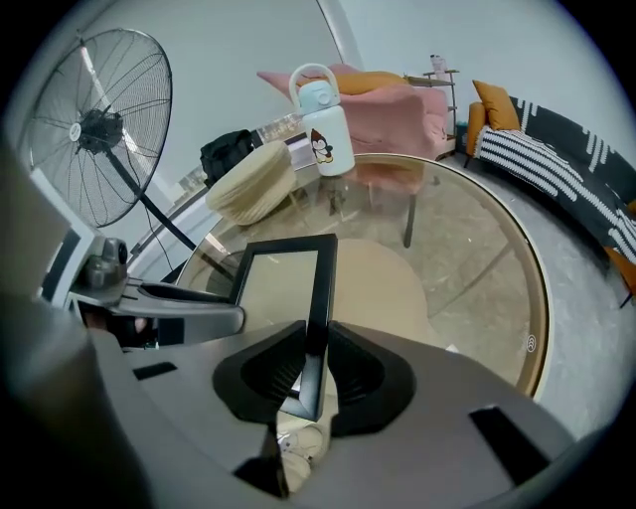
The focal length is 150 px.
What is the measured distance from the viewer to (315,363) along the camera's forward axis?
0.10 m

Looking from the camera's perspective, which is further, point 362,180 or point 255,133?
point 255,133

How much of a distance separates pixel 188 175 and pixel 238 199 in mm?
1254

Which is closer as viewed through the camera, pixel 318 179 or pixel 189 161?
pixel 318 179

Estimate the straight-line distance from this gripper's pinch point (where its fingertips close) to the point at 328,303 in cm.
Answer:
1.9

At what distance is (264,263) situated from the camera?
0.14m

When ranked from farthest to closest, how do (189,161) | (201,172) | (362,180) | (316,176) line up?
1. (201,172)
2. (189,161)
3. (316,176)
4. (362,180)

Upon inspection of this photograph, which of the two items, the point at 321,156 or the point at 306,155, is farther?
the point at 306,155

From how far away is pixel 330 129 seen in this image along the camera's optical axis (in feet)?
0.73

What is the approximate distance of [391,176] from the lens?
28.7 centimetres

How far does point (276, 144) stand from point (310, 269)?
262 millimetres

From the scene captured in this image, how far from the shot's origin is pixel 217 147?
0.73m

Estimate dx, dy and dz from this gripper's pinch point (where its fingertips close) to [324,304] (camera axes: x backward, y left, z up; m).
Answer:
(-0.005, -0.012, 0.011)

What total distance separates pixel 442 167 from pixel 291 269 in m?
0.32

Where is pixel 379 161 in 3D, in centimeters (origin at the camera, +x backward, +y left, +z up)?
(-30.9, -14.2, 20.8)

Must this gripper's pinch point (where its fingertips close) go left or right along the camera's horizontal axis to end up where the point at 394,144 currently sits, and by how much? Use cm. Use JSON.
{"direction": "right", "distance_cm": 24.9}

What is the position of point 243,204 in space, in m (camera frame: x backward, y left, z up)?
(-0.233, 0.126, 0.077)

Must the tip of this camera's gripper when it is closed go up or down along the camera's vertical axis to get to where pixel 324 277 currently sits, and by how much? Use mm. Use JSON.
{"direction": "up", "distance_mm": 30}

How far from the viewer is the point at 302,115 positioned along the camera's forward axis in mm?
220

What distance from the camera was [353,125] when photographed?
0.41 meters

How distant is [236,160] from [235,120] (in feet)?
1.19

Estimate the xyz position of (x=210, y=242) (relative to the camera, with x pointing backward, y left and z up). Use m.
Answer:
(-0.314, 0.259, 0.019)

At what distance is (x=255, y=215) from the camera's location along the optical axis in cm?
25.9

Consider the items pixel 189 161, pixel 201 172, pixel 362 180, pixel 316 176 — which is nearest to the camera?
pixel 362 180

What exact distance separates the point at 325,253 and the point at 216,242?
305mm

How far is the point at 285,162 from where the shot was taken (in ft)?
0.88

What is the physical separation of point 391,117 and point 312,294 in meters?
0.51
